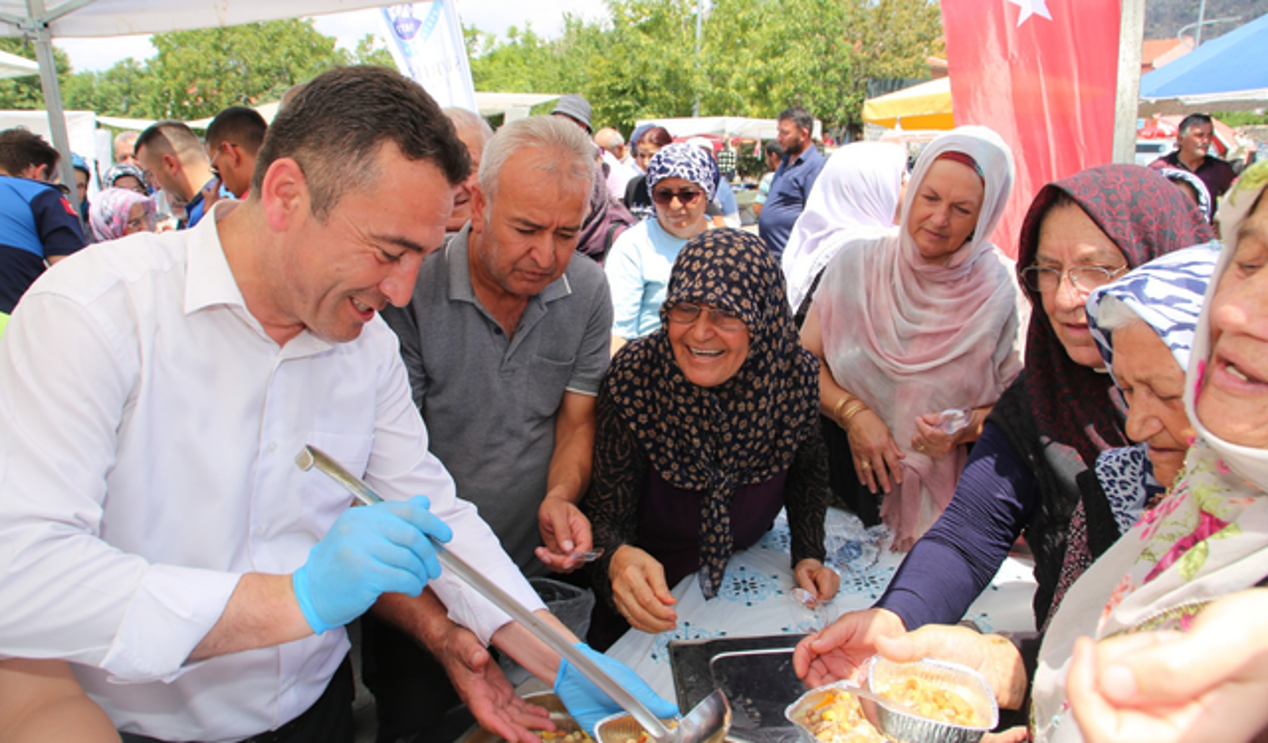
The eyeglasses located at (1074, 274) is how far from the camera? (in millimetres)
around 1014 millimetres
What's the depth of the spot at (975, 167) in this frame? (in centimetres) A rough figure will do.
around 139 centimetres
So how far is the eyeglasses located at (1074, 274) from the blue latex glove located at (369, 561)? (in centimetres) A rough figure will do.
around 83 centimetres
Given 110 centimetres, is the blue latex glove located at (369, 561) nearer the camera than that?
yes
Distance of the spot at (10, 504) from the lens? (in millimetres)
around 683 millimetres
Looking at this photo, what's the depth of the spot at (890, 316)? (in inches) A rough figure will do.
around 59 inches
